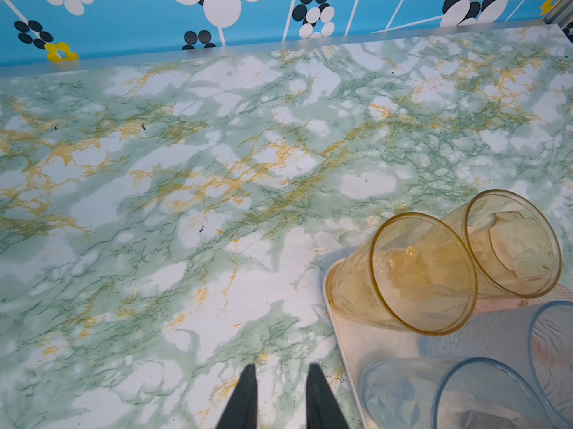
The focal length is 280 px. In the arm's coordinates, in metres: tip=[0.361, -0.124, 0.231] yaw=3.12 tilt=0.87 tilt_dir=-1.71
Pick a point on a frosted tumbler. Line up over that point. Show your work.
Frosted tumbler: at (553, 341)
Where the gripper would land: (249, 355)
Offset right in the picture ≈ 0.256 m
Offset up in the picture ≈ 0.010 m
Picture right, in the arm's axes = (cos(yaw), sin(yaw)) = (cos(3.12), sin(3.12)) = (-1.000, 0.022)
Picture up, in the arm's axes = (-sin(yaw), cos(yaw)) = (-0.022, -1.000)
Move = offset right × picture right + offset up × picture up = 0.256 × (-1.000, 0.022) + 0.010 × (-0.022, -1.000) = (-0.256, -0.004) m
Target = tip + move = (0.361, -0.124) + (-0.256, -0.004) = (0.105, -0.128) m
Distance to move = √((-0.256)² + (-0.004)²) = 0.256 m
Lined up to begin with (within 0.02 m)? 0.256 ≥ 0.02, so no
